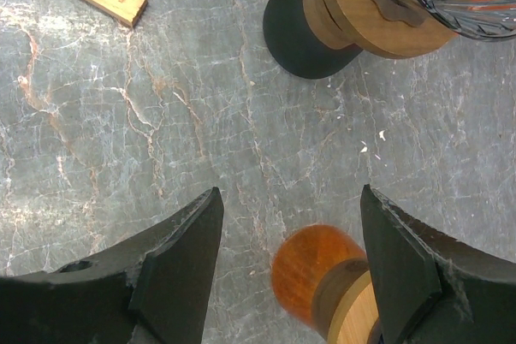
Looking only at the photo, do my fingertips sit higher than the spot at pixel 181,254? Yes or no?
Yes.

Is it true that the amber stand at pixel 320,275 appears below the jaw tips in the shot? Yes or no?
Yes.

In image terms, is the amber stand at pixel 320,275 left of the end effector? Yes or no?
No.

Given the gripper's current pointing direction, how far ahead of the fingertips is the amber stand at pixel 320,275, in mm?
24

